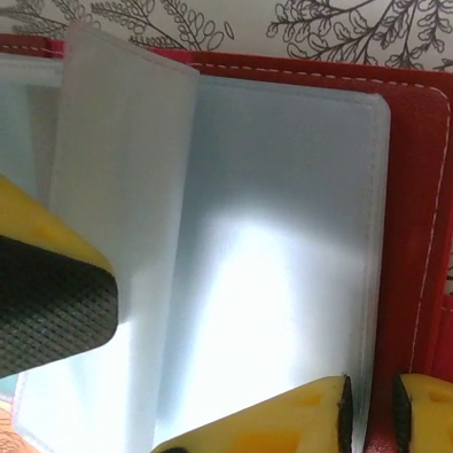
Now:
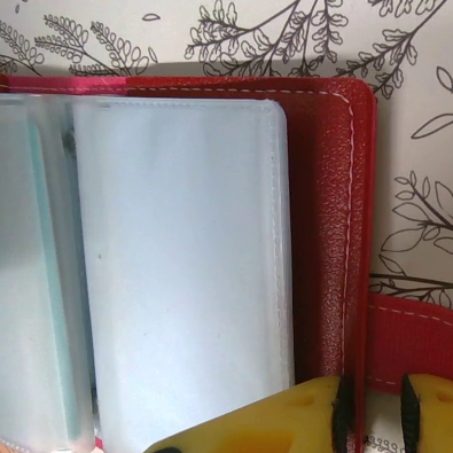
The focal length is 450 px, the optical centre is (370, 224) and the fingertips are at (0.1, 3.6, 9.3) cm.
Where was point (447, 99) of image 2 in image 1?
out of view
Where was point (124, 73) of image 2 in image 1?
[193, 49]
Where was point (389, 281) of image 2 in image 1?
out of view
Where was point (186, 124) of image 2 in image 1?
[279, 109]
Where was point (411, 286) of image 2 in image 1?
out of view
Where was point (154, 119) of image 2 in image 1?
[244, 104]
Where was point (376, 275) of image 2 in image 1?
out of view
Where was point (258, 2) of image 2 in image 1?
out of view
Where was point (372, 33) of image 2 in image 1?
out of view
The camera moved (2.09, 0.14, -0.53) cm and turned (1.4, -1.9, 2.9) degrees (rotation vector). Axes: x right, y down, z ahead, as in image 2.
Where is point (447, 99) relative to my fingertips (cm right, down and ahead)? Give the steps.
Match in image 1: out of view, so can't triangulate
Estimated depth ≈ 8.1 cm
Right of the camera = (x - centre x) * depth / focal length = (447 - 370) * 8.1 / 450 = 1.4 cm
Down from the camera = (y - centre y) * depth / focal length = (99 - 224) * 8.1 / 450 = -2.2 cm
Offset = (right, down, depth) - fingertips = (1.4, -2.2, 8.1) - (0.1, 3.6, 9.3) = (1.3, -5.8, -1.2) cm
Would closing now pinch that exact spot? no
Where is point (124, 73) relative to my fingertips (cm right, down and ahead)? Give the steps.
Match in image 1: (193, 49)
Lens distortion: small
Corrected for the turn = (193, 49) rotated by (-1.4, 1.9, -2.9) degrees = (203, 72)
Parallax in x = 203 - 124 = 79 px
Pixels from centre = 203 - 370 = -167 px
Depth = (focal length * move right - pixels from centre * move ahead) / parallax = (450 * 2.09 - (-167) * (-0.53)) / 79 = (940.5 - 88.51) / 79 = 851.99 / 79 = 10.8 cm
Right of the camera = (x - centre x) * depth / focal length = (124 - 370) * 10.8 / 450 = -5.9 cm
Down from the camera = (y - centre y) * depth / focal length = (73 - 224) * 10.8 / 450 = -3.6 cm
Offset = (right, down, depth) - fingertips = (-5.9, -3.6, 10.8) - (0.1, 3.6, 9.3) = (-6.0, -7.2, 1.5) cm
Would closing now pinch that exact spot? no
